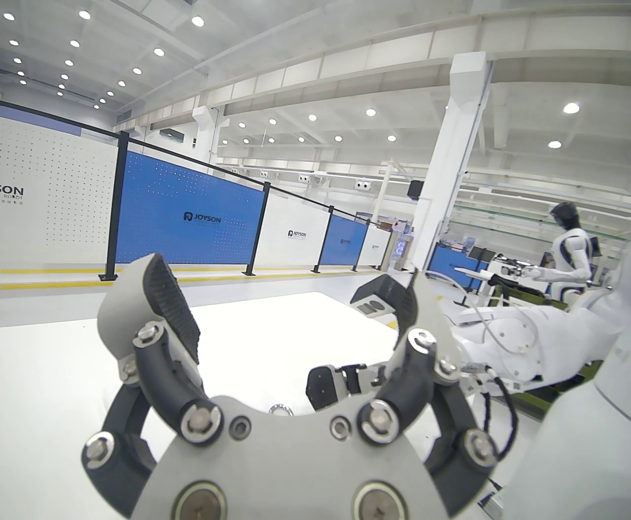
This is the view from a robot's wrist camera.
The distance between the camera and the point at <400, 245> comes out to 18.5 ft.
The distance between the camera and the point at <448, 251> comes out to 18.6 ft.
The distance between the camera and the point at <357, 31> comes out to 13.5 ft.
